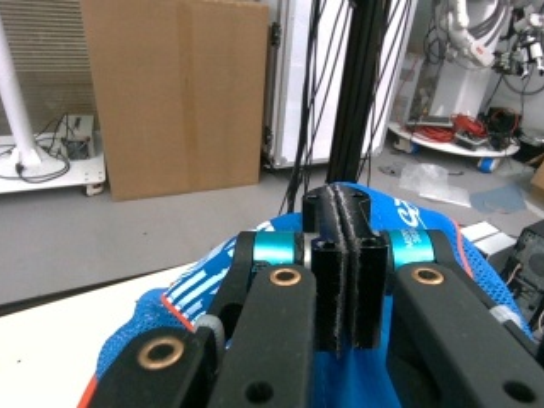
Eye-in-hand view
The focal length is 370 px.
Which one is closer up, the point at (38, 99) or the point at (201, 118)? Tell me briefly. It looks like the point at (201, 118) is nearer.
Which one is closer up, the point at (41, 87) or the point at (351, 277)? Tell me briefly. It looks like the point at (351, 277) is nearer.
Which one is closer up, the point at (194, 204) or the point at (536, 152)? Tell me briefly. It looks like the point at (194, 204) is nearer.
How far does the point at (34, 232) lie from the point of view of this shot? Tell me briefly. The depth is 5.3 ft.
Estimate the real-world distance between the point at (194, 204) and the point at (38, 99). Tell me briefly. Close to 3.8 ft.
